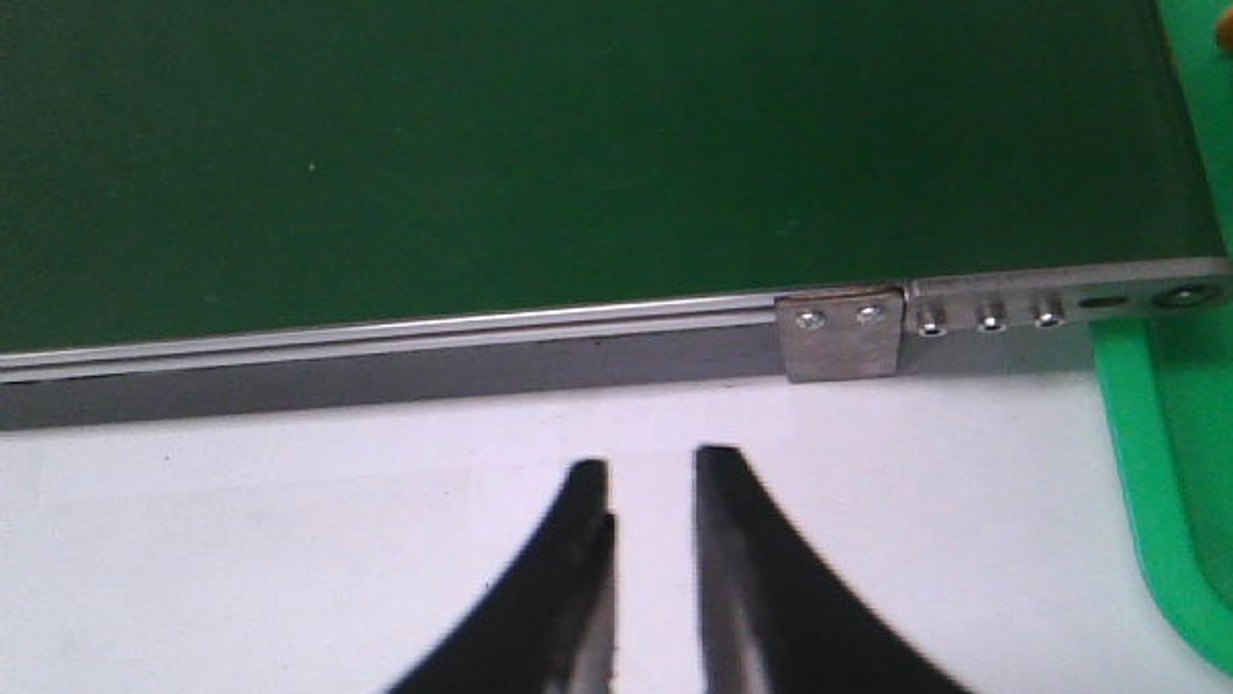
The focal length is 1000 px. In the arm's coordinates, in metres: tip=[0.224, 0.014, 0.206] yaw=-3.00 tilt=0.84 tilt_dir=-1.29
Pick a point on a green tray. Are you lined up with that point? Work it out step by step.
Green tray: pixel (1205, 392)
Going straight down, the gripper lands at: (762, 647)
Offset right in the picture ~ 0.127 m
Offset up in the picture ~ 0.072 m
Picture right, in the arm's axes = (cos(yaw), sin(yaw)) = (cos(-3.00), sin(-3.00)) = (-0.990, -0.141)
Picture up, in the arm's axes = (-sin(yaw), cos(yaw)) = (0.141, -0.990)
Move = offset right * picture right + offset up * picture up = 0.127 * (-0.990, -0.141) + 0.072 * (0.141, -0.990) = (-0.116, -0.089) m
New position = tip + move = (0.224, 0.014) + (-0.116, -0.089) = (0.108, -0.075) m
Distance to move = sqrt((-0.116)**2 + (-0.089)**2) = 0.146 m
Lined up (within 0.02 m)? 0.146 >= 0.02, so no
